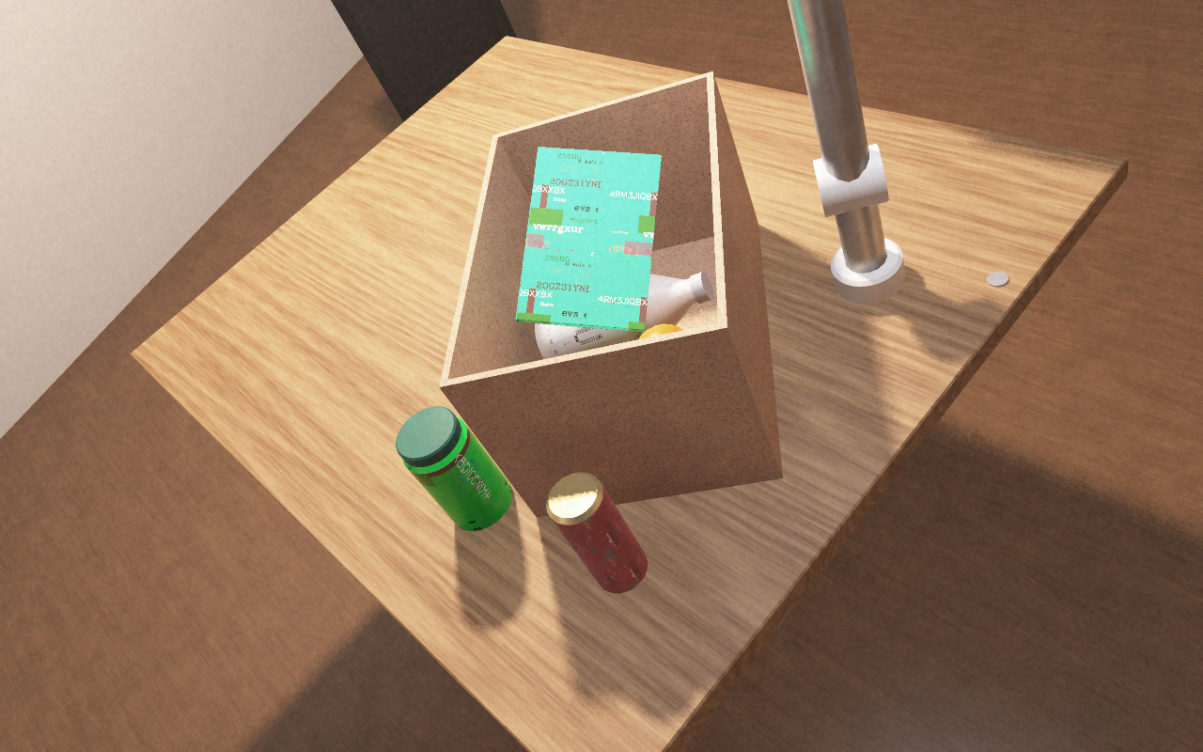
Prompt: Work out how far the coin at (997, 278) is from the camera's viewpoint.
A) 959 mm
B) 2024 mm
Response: A)

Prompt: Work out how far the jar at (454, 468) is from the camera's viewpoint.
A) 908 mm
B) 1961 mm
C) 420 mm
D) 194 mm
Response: A)

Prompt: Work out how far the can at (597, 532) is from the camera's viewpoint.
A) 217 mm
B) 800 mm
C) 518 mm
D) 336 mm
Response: B)

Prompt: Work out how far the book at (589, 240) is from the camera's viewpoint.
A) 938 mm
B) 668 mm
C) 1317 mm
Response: A)

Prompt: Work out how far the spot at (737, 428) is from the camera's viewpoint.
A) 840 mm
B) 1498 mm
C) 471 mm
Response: A)

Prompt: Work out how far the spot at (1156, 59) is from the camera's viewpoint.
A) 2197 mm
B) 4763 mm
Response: A)

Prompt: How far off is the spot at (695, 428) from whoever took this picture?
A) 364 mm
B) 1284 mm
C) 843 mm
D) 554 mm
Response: C)

